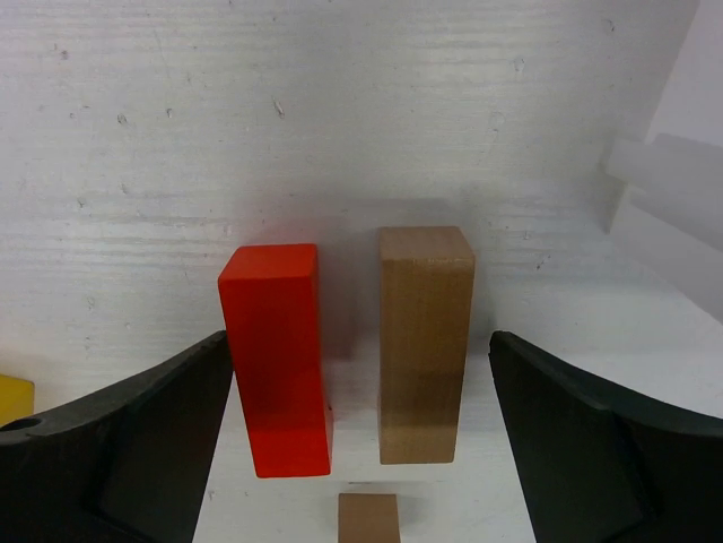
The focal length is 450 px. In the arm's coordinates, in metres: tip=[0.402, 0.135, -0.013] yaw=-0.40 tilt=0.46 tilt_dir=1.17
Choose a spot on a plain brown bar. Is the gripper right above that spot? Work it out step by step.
Plain brown bar: pixel (427, 263)
Where the gripper would land: (366, 328)
Offset right in the image ≈ 0.016 m
Offset up in the image ≈ 0.034 m
Image right, in the arm's axes = (cos(yaw), sin(yaw)) = (cos(-0.40), sin(-0.40)) = (0.921, -0.389)
Image up, in the arm's axes = (-sin(yaw), cos(yaw)) = (0.389, 0.921)
Move = offset right * image right + offset up * image up = 0.016 * (0.921, -0.389) + 0.034 * (0.389, 0.921) = (0.028, 0.025) m
Target = tip + move = (0.402, 0.135) + (0.028, 0.025) = (0.430, 0.160) m
Distance to move = sqrt(0.028^2 + 0.025^2) = 0.038 m
Lined up (within 0.02 m)? 0.038 >= 0.02, so no
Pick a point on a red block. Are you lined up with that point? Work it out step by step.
Red block: pixel (267, 282)
Where the gripper would land: (366, 328)
Offset right in the image ≈ -0.025 m
Offset up in the image ≈ 0.029 m
Image right, in the arm's axes = (cos(yaw), sin(yaw)) = (cos(-0.40), sin(-0.40)) = (0.921, -0.389)
Image up, in the arm's axes = (-sin(yaw), cos(yaw)) = (0.389, 0.921)
Move = offset right * image right + offset up * image up = -0.025 * (0.921, -0.389) + 0.029 * (0.389, 0.921) = (-0.012, 0.036) m
Target = tip + move = (0.402, 0.135) + (-0.012, 0.036) = (0.390, 0.171) m
Distance to move = sqrt((-0.012)^2 + 0.036^2) = 0.038 m
Lined up (within 0.02 m)? 0.038 >= 0.02, so no
